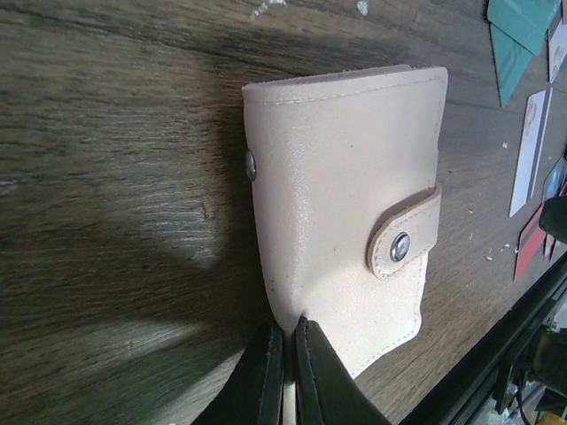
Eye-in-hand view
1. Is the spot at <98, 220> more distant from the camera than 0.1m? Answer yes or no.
no
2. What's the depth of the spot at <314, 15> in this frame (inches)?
3.5in.
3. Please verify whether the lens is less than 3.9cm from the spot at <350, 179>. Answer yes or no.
no
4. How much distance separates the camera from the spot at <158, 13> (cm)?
It's roughly 6.4cm from the lens.
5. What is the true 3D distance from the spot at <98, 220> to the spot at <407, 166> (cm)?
My estimate is 8.3cm.
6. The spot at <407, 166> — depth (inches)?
About 4.1in from the camera.
